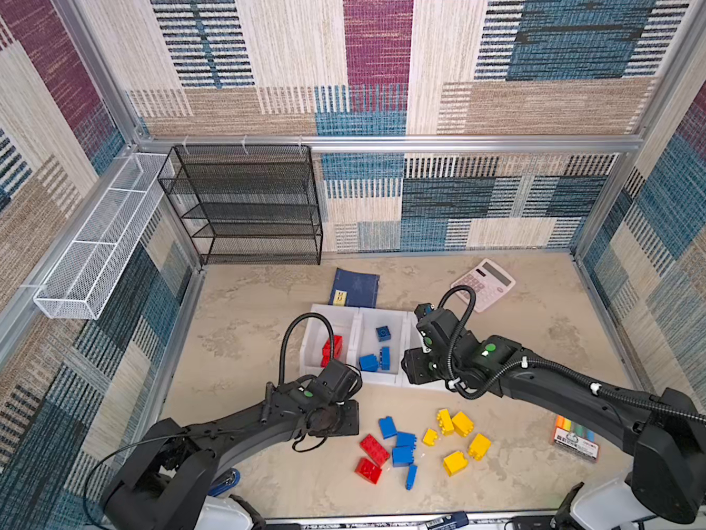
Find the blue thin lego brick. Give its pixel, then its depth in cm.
(413, 469), 81.8 cm
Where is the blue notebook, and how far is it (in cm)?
(353, 288), 113.2 cm
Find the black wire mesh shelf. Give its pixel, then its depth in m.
(239, 203), 1.118 m
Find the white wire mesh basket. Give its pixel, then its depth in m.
(139, 188), 0.908 m
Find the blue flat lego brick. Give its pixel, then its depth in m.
(402, 455), 0.851 m
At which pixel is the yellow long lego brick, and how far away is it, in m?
(446, 423), 0.868 m
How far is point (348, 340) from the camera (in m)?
0.950
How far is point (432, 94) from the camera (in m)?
0.889
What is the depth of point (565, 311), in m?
1.097
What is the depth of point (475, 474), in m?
0.832
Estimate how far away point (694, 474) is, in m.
0.449
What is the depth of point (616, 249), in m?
1.089
